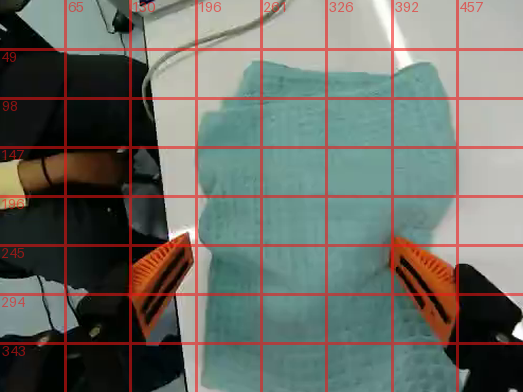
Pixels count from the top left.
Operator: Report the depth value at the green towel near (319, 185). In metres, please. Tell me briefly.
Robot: It's roughly 0.171 metres from the lens.
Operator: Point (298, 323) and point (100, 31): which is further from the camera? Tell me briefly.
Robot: Point (100, 31) is farther.
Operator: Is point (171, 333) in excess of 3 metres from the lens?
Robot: nope
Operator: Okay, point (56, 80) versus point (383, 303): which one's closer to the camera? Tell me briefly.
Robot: Point (383, 303), by the look of it.
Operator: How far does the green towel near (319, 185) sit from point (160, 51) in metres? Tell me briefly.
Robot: Roughly 0.219 metres.
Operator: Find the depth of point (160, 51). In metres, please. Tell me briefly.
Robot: Roughly 0.262 metres from the viewpoint.
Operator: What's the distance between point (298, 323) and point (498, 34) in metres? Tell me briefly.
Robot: 0.268 metres or so.
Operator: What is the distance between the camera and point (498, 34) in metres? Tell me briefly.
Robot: Roughly 0.176 metres from the viewpoint.
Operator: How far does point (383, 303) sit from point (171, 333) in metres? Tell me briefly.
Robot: Just about 1.062 metres.
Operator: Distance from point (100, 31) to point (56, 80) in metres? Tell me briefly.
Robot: approx 1.290 metres
